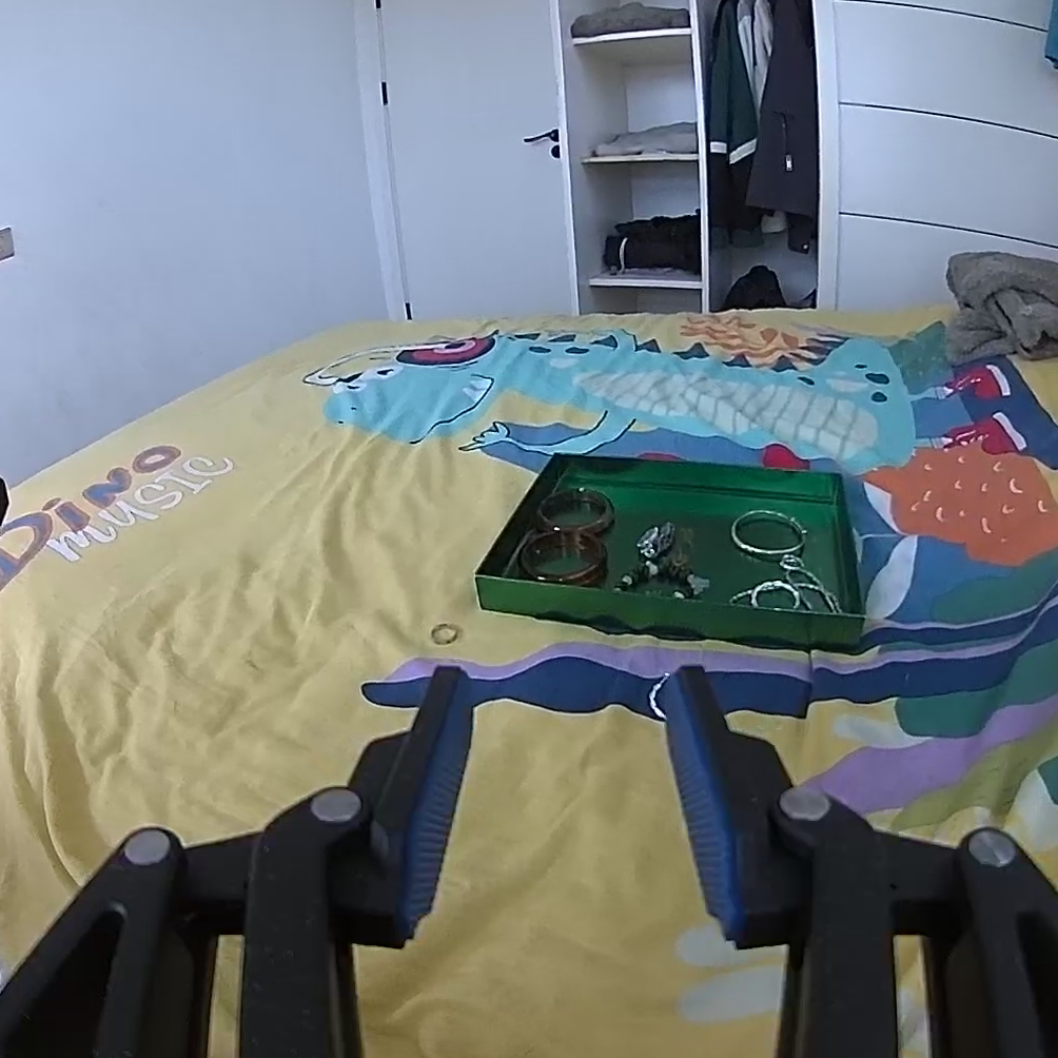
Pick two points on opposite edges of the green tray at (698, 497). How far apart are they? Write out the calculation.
Actual span ≈ 31.6 cm
Opposite edges: (500, 533), (856, 565)
Span in pixels = sqrt((856 - 500)^2 + (565 - 533)^2) = 357 px
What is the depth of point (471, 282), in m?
2.583
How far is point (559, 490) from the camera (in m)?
0.671
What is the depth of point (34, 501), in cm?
77.0
